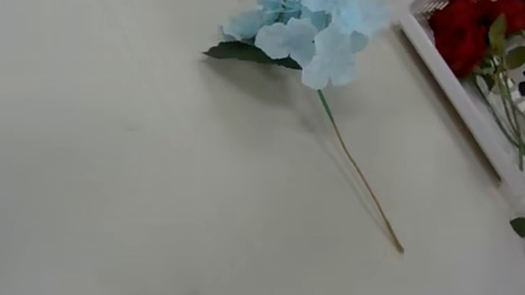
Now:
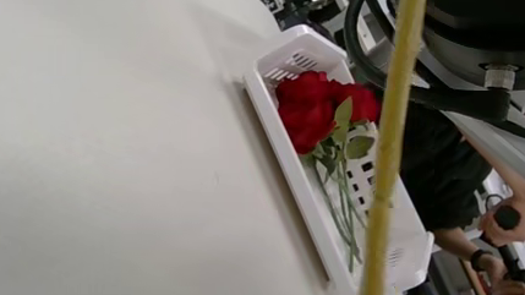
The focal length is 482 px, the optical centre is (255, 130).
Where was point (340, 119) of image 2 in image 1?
[495, 35]
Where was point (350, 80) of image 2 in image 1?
out of view
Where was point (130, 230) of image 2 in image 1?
[344, 163]
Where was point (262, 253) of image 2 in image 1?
[439, 165]
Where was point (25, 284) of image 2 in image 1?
[298, 204]
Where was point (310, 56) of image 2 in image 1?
out of view
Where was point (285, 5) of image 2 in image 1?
out of view
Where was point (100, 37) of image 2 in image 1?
hidden
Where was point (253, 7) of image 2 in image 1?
out of view
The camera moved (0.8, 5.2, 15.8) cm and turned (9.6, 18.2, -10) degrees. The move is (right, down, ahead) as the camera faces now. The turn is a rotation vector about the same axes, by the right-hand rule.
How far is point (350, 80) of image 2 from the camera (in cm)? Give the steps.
Same point in image 1: out of view, so can't triangulate
Depth ≈ 86.3 cm
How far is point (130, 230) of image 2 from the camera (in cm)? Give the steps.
Same point in image 1: (344, 163)
Lens distortion: small
Without the rotation = (344, 163) rotated by (-9.6, -18.2, 10) degrees = (176, 248)
Disparity in x = 176 - 130 = 46 px
Pixels from centre = 176 - 255 = -79 px
Depth = (focal length × move right - pixels from centre × move ahead) / disparity = (482 × 0.8 - (-79) × 15.8) / 46 = (385.6 - (-1248.2)) / 46 = 1633.8 / 46 = 35.5 cm
